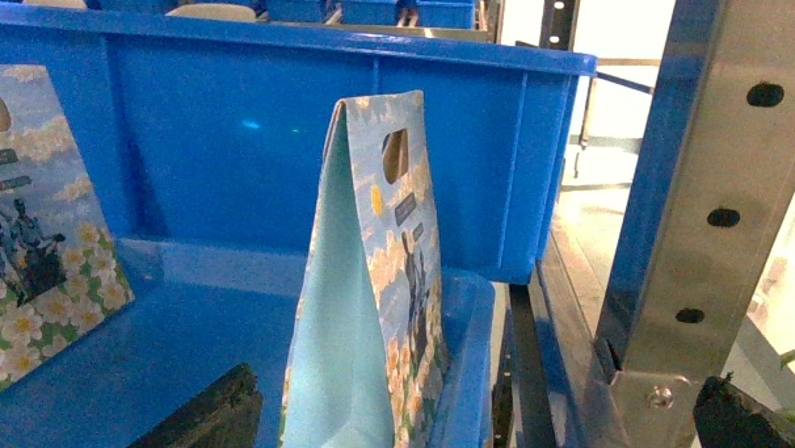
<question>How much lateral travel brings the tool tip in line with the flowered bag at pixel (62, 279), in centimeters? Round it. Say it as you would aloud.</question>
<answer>Left by twenty-three centimetres</answer>
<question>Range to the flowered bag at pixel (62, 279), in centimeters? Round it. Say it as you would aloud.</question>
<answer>Thirty-two centimetres</answer>
